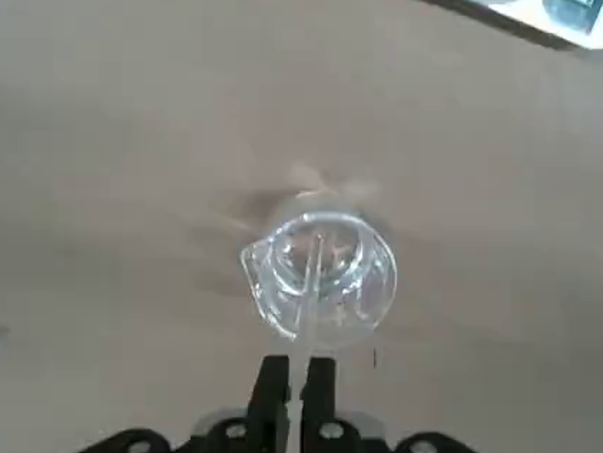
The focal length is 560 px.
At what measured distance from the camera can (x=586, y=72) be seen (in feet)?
0.919

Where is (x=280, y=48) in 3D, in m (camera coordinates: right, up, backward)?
(-0.010, 0.088, -0.272)

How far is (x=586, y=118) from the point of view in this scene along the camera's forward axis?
28.6cm

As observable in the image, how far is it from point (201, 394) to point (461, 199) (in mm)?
178

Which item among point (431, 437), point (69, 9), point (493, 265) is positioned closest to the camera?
point (431, 437)

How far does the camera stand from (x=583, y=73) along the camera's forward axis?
0.920 ft

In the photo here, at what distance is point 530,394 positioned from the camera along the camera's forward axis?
1.060 feet

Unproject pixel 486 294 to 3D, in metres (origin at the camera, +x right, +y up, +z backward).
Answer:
(0.103, -0.038, -0.307)

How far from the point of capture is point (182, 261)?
0.295m

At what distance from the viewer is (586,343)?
317mm

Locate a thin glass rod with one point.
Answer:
(311, 301)

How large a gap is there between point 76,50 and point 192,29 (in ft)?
0.185

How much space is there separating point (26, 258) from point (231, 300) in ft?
0.349

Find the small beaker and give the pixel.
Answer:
[321,274]

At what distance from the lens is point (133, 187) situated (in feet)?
0.936

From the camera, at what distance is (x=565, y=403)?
12.82 inches

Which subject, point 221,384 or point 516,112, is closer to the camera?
point 516,112

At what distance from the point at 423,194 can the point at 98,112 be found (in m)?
0.170

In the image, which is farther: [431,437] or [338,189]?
[338,189]
